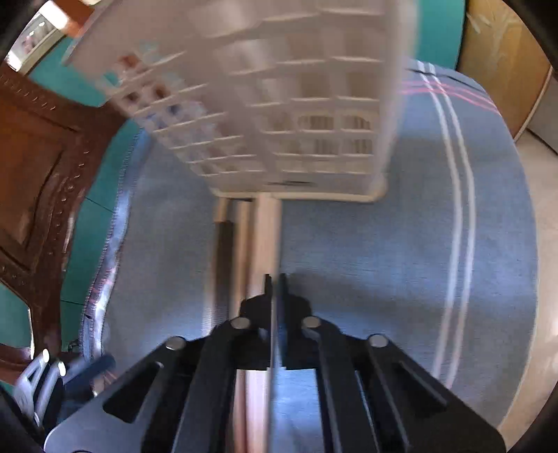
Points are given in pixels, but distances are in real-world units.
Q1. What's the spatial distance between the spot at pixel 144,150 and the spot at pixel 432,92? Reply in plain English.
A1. The direct distance between the spot at pixel 144,150 and the spot at pixel 432,92 works out to 0.315 meters.

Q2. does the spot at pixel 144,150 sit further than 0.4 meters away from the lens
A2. No

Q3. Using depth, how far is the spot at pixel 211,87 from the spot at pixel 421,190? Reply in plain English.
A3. The spot at pixel 211,87 and the spot at pixel 421,190 are 0.137 meters apart.

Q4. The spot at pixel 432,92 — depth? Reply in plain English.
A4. The spot at pixel 432,92 is at a depth of 0.128 meters.

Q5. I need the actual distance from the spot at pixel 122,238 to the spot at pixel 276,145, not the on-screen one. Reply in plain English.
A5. Measured point to point, the spot at pixel 122,238 and the spot at pixel 276,145 are 0.174 meters apart.

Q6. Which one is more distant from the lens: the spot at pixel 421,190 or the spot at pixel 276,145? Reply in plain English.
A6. Between the spot at pixel 421,190 and the spot at pixel 276,145, the more distant from the lens is the spot at pixel 421,190.

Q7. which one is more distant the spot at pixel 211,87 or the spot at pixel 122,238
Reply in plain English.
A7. Comparing how far the spot at pixel 211,87 and the spot at pixel 122,238 are from the camera, the farther is the spot at pixel 122,238.

